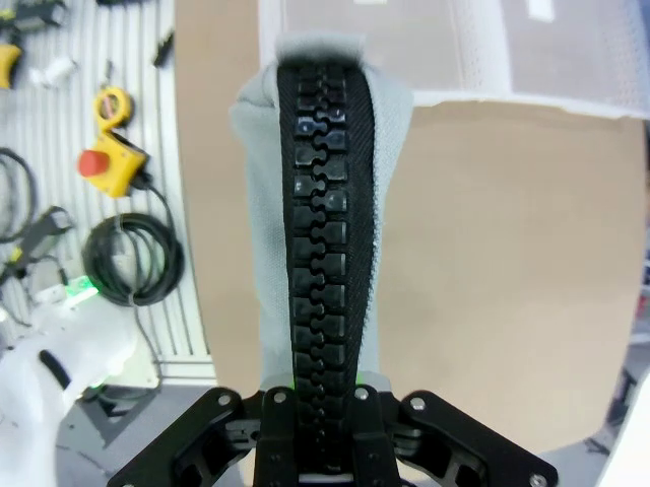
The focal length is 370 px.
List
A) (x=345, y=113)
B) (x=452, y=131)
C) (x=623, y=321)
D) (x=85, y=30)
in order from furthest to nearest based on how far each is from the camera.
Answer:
(x=85, y=30) > (x=623, y=321) > (x=452, y=131) > (x=345, y=113)

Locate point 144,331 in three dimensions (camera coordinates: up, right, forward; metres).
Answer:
(-0.135, -0.299, 0.554)

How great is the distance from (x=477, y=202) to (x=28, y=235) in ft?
2.243

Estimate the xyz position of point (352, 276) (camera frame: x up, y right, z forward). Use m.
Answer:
(-0.006, 0.007, 0.090)

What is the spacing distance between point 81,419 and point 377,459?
4.836ft

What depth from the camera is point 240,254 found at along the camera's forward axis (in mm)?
393

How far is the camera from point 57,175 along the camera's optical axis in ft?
1.657

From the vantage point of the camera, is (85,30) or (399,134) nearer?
(399,134)

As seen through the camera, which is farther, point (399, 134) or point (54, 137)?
point (54, 137)

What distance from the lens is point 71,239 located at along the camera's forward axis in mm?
529

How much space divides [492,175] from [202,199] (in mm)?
314

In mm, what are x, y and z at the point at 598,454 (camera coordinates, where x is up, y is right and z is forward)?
(-1006, 1348, 1248)

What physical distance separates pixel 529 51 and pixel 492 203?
7.37 inches

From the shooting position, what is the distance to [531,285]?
39.6cm

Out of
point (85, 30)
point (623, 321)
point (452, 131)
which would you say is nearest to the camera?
point (452, 131)

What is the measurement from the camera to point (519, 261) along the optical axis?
0.389 meters

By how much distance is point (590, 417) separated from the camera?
446 mm

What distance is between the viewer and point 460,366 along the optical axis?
0.420 meters

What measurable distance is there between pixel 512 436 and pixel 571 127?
0.433 metres

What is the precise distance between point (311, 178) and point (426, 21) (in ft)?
1.153

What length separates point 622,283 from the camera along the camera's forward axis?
0.393 metres

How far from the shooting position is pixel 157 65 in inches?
18.08

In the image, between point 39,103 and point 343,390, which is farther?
point 39,103
